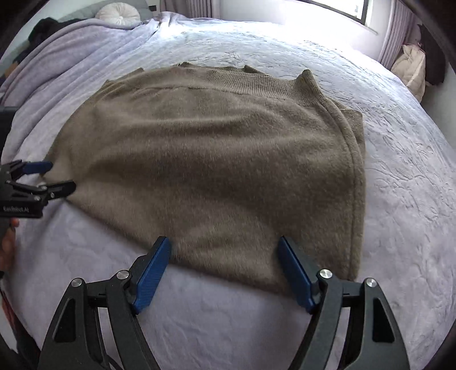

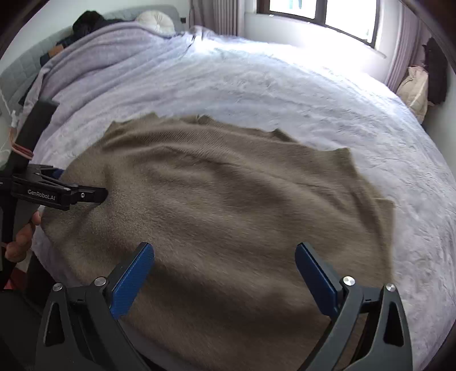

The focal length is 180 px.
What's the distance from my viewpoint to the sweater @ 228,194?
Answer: 18.4 centimeters.
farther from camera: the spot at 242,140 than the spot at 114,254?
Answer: Yes.
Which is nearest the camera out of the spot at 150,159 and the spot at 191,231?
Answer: The spot at 191,231.
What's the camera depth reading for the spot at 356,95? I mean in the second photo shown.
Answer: 39.8 centimeters.
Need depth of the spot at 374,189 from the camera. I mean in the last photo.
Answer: 17.3 centimeters.
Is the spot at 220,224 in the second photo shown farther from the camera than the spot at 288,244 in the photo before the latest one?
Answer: Yes.
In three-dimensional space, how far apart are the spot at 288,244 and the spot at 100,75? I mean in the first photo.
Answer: 58.6 centimeters.
